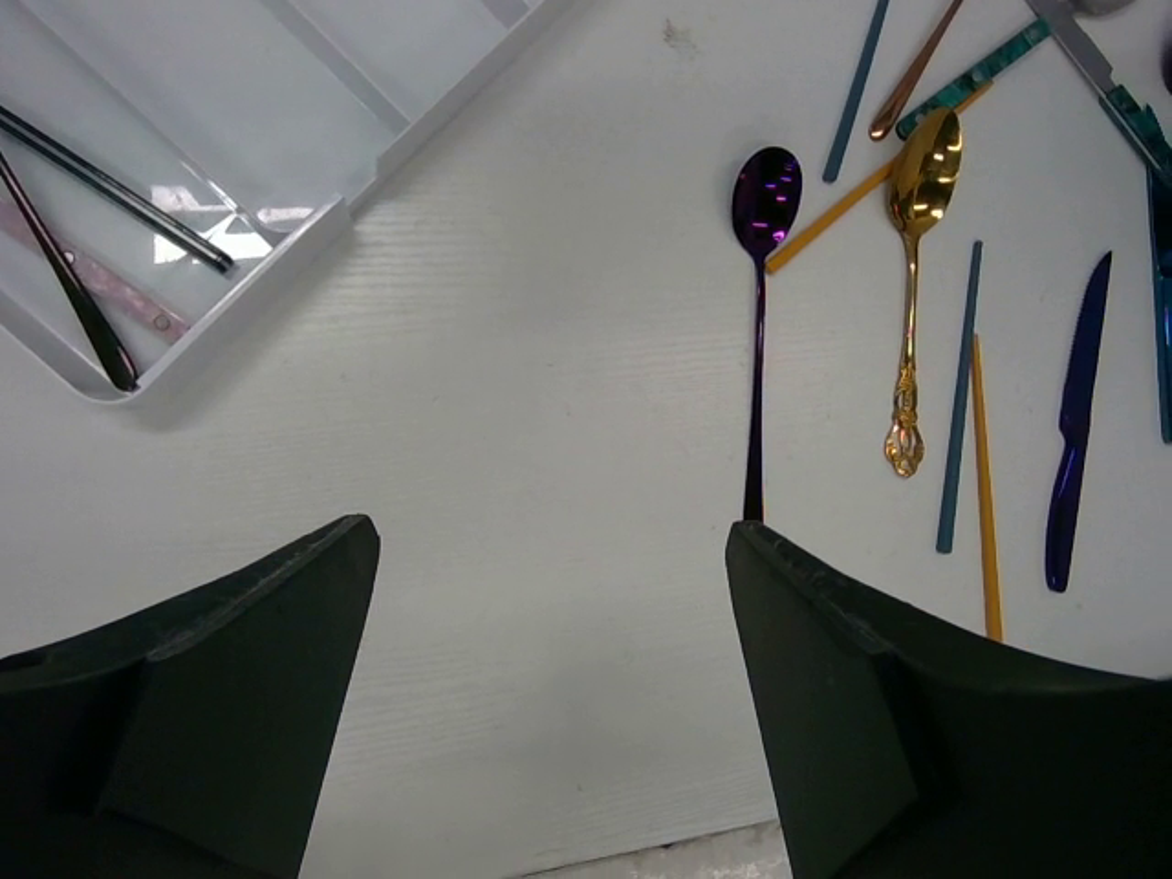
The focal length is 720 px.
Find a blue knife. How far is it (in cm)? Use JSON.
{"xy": [1077, 422], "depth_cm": 43.7}
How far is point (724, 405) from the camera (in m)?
0.389
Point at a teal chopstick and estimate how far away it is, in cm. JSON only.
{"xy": [956, 401], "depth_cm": 42.0}
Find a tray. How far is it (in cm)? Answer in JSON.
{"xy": [367, 176], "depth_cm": 34.1}
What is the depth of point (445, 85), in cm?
34.8
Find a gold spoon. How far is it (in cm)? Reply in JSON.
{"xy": [916, 185], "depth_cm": 38.9}
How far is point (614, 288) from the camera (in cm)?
37.3
